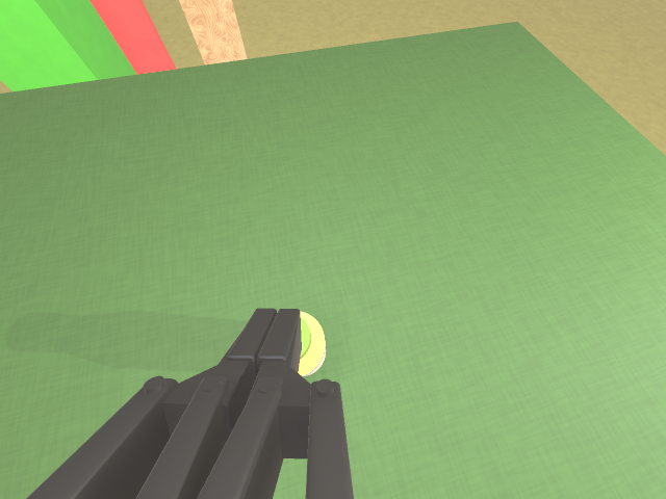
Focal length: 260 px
By how much, and which way, is the spot at pixel column 609, row 449 off to the side of the gripper, in centimeters? Answer in JSON. Count right as positive.
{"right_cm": 27.1}
By how much, and which way, is the spot at pixel column 414, row 384 off to the side of the gripper, in centimeters? Answer in JSON. Positive means right.
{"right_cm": 10.1}
By how much, and which way, is the spot at pixel column 471, row 289 off to the side of the gripper, in centimeters? Answer in JSON. Positive means right.
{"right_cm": 17.8}
Is it an upward or downward move in the gripper's image to point at the spot at pixel column 609, row 449? Answer in JSON.
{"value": "down"}
Given the gripper's current pointing direction, how far ahead of the fingertips is the spot at pixel column 471, row 289, in centimeters? Answer in JSON.
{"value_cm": 18.0}
